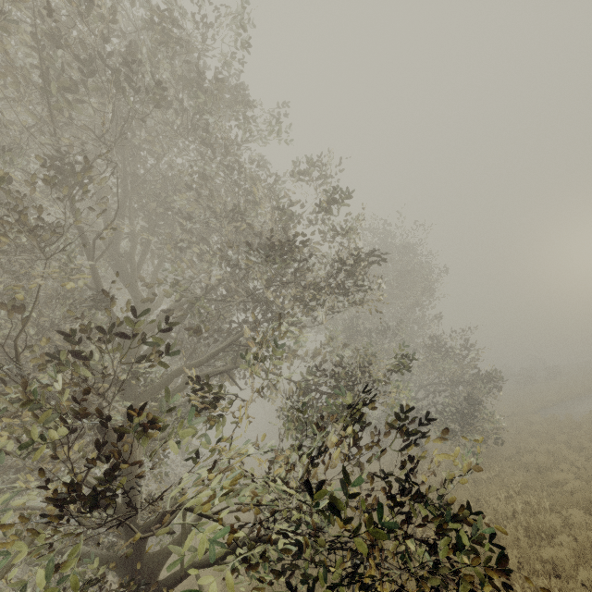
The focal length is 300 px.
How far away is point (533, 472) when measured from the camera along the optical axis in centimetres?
1260

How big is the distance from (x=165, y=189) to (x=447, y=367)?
16.2 m

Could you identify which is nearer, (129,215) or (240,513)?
(129,215)

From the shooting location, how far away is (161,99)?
5.39 meters

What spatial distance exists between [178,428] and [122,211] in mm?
6625

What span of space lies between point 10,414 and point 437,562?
19.5ft

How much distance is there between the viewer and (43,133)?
15.0ft

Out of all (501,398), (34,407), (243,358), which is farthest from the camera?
(501,398)

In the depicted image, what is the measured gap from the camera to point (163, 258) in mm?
8703

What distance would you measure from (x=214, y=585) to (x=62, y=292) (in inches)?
286

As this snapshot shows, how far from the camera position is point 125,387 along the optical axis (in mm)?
6551

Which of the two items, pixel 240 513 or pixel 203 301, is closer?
pixel 203 301

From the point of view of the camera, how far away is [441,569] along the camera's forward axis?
352 cm

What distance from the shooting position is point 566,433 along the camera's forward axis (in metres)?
16.3

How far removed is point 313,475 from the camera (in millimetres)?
3336

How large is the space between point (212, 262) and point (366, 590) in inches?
264

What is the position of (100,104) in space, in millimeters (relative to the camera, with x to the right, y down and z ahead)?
(-3873, -3799, 5859)

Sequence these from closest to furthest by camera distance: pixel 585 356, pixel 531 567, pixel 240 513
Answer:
pixel 531 567, pixel 240 513, pixel 585 356

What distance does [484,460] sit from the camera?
1548cm

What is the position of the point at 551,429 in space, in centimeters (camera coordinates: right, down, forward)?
(1396, 730, 1616)

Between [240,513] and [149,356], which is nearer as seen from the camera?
[149,356]
